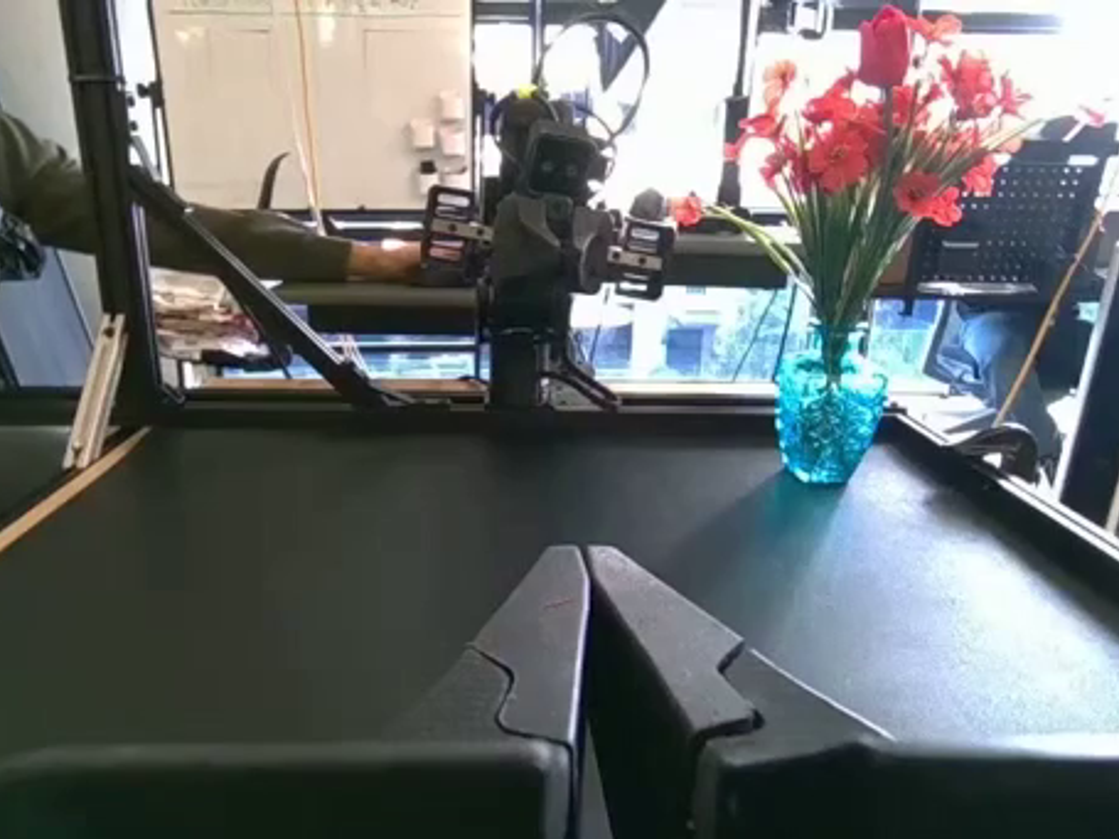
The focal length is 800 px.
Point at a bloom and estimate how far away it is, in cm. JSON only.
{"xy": [928, 200], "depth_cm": 52.8}
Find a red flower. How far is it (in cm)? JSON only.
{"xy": [839, 151], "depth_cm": 54.5}
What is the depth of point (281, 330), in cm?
73.7
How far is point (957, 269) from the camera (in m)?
2.296
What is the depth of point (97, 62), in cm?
65.0
